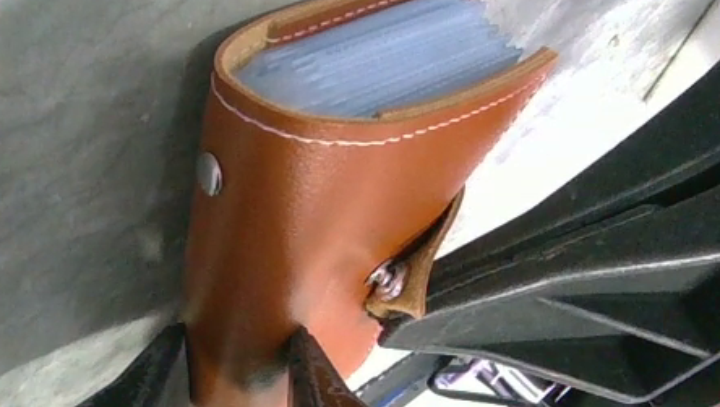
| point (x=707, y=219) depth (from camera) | 15.3cm |
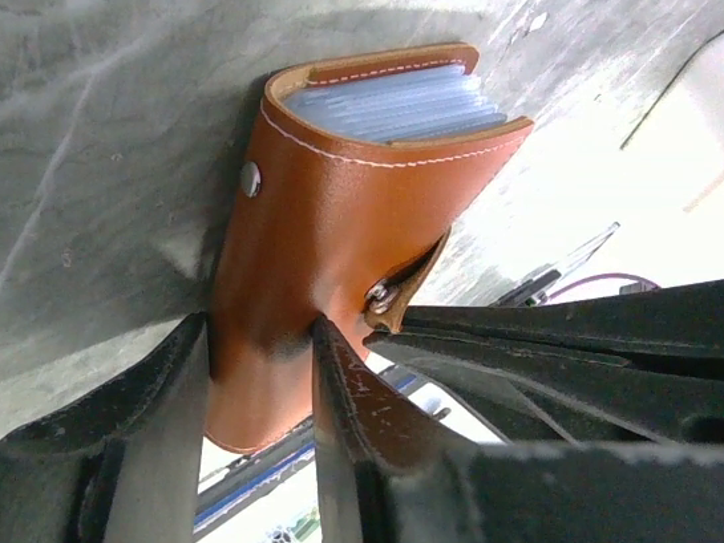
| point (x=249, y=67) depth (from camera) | 9.9cm |
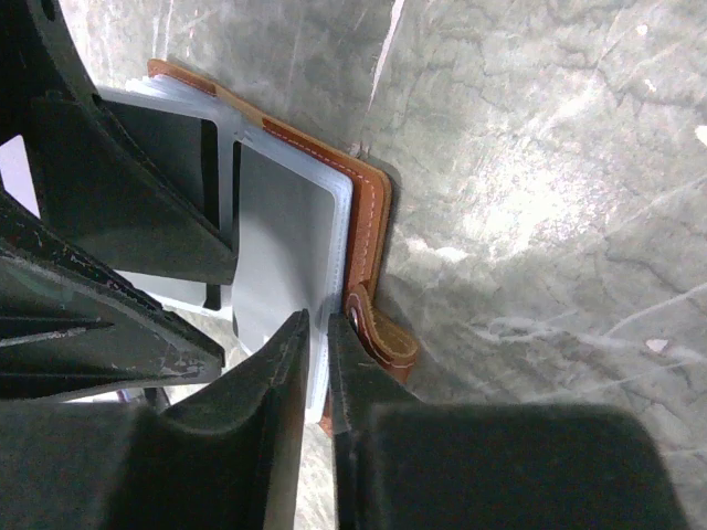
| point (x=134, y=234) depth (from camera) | 17.8cm |
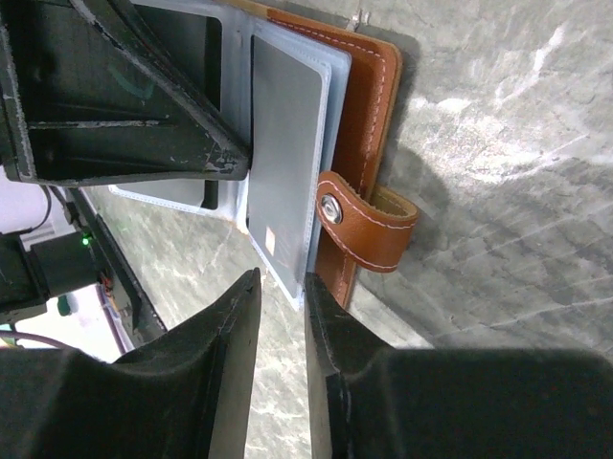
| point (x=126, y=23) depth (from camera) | 13.8cm |
